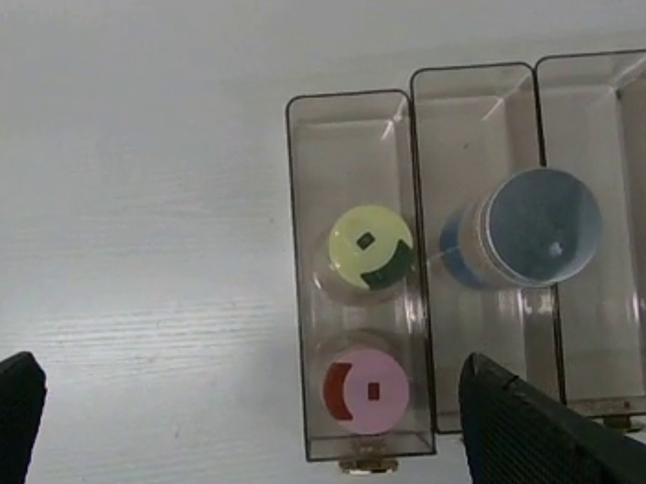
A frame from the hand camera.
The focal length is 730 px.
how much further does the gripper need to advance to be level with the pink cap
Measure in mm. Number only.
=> 122
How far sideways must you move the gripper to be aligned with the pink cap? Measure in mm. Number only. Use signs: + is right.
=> 52
